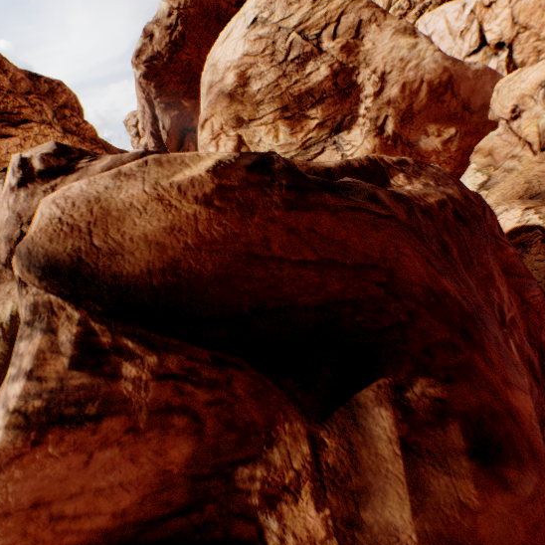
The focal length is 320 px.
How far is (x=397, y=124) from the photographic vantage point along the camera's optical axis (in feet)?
85.2

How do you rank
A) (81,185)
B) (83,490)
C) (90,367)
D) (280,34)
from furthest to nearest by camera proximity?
(280,34)
(81,185)
(90,367)
(83,490)

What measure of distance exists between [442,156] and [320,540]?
1150 inches

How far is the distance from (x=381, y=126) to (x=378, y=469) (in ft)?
91.9

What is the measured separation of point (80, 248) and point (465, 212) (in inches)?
342

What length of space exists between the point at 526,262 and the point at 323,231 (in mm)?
13085

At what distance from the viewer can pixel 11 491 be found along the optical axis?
3352 millimetres

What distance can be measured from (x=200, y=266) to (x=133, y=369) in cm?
154

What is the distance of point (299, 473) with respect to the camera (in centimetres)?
397

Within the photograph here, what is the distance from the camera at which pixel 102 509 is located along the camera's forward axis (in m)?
3.52

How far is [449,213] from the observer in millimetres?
7926

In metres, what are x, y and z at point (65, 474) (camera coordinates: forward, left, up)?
(3.53, 2.20, -2.14)

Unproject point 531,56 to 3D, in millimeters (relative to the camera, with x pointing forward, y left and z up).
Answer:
(35889, -30739, 25688)

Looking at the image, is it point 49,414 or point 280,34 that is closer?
point 49,414

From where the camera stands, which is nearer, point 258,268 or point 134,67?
point 258,268

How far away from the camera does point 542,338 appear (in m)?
9.10

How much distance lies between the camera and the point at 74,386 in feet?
12.9

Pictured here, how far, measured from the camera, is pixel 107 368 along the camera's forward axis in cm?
411

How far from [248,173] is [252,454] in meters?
3.75

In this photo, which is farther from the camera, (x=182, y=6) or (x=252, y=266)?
(x=182, y=6)

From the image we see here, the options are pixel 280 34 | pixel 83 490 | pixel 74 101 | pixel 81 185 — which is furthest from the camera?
pixel 74 101

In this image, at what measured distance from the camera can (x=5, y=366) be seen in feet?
17.3

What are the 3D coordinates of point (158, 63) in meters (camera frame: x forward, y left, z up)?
(44.28, 15.92, 29.49)
